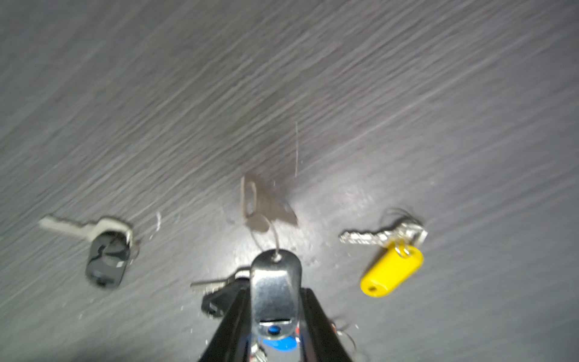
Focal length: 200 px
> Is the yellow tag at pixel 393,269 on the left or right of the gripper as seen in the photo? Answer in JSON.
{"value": "right"}
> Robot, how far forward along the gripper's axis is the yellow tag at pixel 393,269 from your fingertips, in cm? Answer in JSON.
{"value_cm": 3.5}
